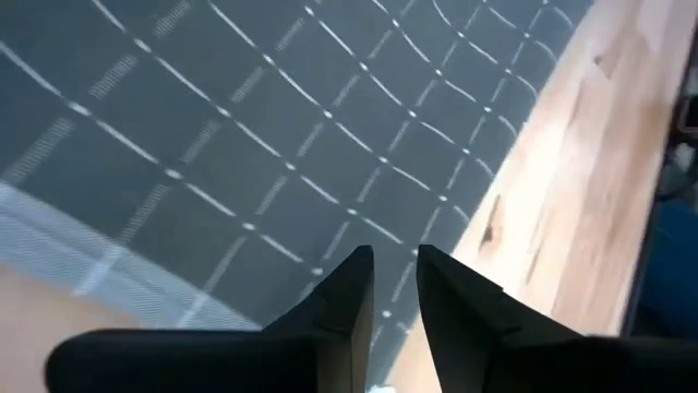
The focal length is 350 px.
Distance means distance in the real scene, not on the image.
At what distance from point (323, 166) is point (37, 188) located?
106 mm

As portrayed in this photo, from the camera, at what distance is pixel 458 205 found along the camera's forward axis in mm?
209

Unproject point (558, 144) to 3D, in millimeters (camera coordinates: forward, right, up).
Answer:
(256, 151, 41)

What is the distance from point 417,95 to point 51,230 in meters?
0.173

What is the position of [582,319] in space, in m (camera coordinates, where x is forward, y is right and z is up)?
(0.271, 0.179, -0.092)

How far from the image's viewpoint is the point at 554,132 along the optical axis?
0.254 metres

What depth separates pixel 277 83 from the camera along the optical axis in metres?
0.158

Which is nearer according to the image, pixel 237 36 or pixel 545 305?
pixel 237 36

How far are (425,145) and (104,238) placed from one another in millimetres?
156

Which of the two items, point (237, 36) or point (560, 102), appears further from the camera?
point (560, 102)

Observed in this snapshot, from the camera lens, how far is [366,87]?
0.180 meters

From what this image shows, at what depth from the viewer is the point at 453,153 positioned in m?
0.207

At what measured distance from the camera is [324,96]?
169 millimetres

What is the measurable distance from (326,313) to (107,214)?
10.8 cm

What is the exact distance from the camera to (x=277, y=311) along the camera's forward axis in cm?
15.6

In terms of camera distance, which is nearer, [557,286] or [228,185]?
[228,185]

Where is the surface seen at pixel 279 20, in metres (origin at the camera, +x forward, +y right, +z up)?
(0.159, -0.033, 0.082)

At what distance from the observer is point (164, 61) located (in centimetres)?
13.7

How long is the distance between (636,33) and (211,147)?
1.233 ft

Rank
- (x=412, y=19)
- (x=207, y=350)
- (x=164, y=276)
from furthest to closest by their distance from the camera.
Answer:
1. (x=412, y=19)
2. (x=164, y=276)
3. (x=207, y=350)

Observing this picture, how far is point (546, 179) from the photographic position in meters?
0.249

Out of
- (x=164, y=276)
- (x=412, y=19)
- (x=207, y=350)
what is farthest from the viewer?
(x=412, y=19)

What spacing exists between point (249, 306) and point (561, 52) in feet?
0.896
